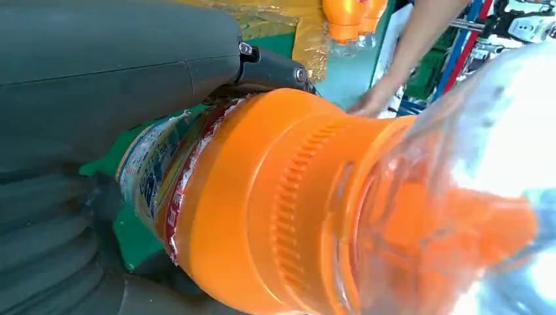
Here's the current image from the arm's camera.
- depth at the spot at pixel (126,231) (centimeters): 31.0
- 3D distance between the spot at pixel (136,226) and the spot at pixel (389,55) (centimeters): 84.4
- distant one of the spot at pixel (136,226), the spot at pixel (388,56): spot at pixel (388,56)
